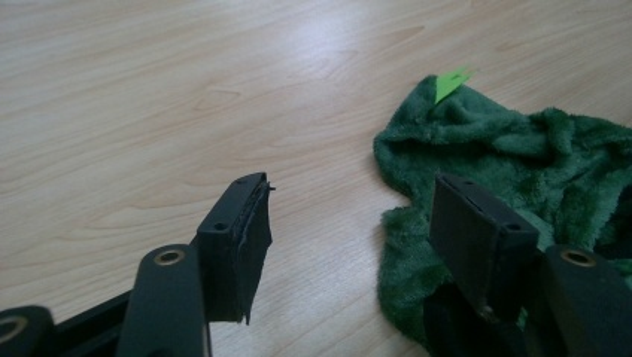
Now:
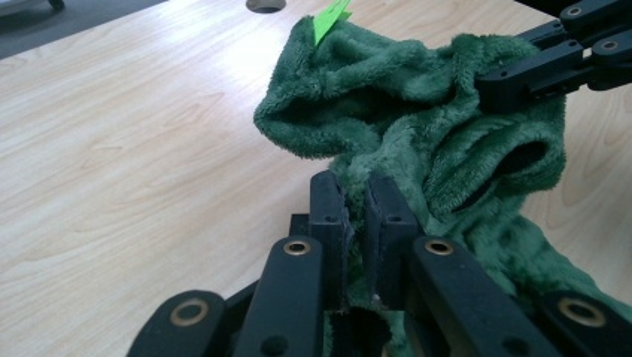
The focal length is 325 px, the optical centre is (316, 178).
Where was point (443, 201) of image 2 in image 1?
moved
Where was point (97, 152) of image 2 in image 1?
[212, 94]
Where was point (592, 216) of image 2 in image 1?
out of view
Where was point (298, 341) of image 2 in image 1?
on the gripper
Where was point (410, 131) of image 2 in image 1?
moved
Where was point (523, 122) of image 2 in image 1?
moved
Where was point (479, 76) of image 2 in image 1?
moved
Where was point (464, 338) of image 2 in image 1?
on the gripper
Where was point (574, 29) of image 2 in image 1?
moved
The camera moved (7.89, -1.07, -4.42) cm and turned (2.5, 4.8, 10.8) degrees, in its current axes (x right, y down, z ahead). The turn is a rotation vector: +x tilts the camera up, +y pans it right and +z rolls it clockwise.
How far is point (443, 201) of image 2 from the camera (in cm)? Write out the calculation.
In image 1: it moved, so can't triangulate
Depth by eye ≈ 13.3 cm
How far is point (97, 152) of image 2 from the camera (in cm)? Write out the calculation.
In image 1: (212, 94)
Lens distortion: small
Without the rotation = (212, 94) rotated by (-2.5, -4.8, -10.8) degrees = (169, 130)
Shift in x = 169 − 97 = 72 px
Pixels from centre = 169 − 316 = -147 px
Depth = (focal length × move right − pixels from centre × move ahead) / shift = (325 × 7.89 − (-147) × (-4.42)) / 72 = (2564.25 − 649.74) / 72 = 1914.51 / 72 = 26.6 cm
